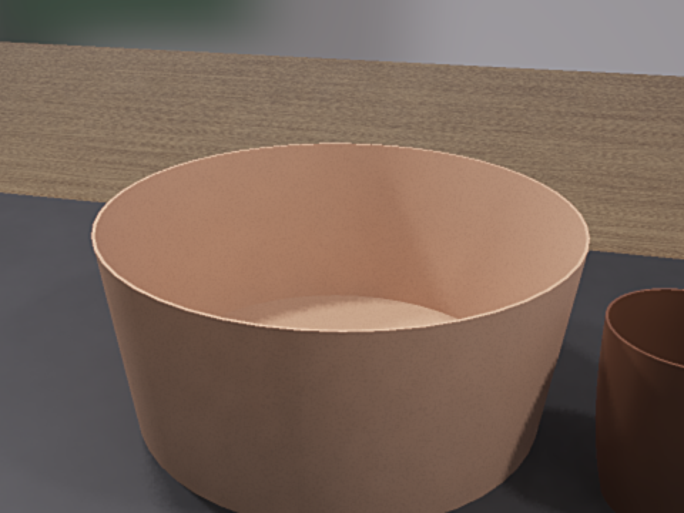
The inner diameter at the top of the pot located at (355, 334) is 25cm.
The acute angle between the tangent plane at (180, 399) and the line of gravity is 7 deg.
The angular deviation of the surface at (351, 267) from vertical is 7 deg.
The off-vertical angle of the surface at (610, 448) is 7 deg.
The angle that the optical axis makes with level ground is 24 deg.
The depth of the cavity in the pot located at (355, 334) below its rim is 11cm.
